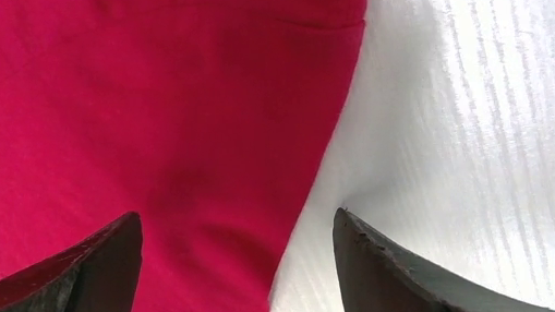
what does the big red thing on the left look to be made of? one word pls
Fabric

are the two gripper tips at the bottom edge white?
No, they're black.

Give me the side offset to the red cloth at [152, 61], measured from the fingertips.
27 mm to the left

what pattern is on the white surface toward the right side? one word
Stripes

